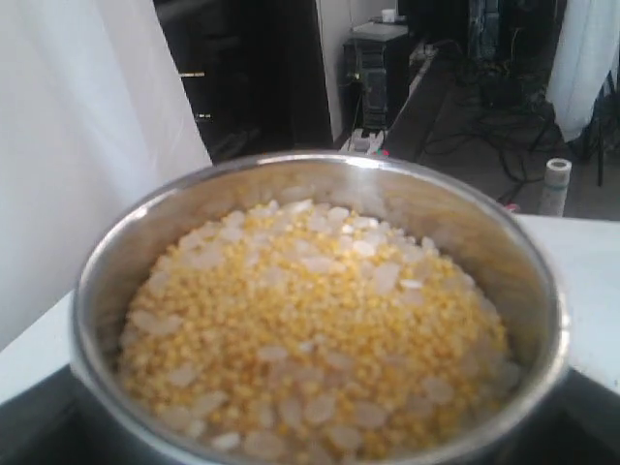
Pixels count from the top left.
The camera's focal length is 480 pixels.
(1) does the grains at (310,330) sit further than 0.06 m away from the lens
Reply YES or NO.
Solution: YES
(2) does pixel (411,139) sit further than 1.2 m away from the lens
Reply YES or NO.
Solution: YES
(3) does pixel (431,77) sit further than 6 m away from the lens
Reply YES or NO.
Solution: NO
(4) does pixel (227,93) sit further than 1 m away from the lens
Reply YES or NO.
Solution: YES
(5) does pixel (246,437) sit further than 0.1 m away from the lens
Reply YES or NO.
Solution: NO
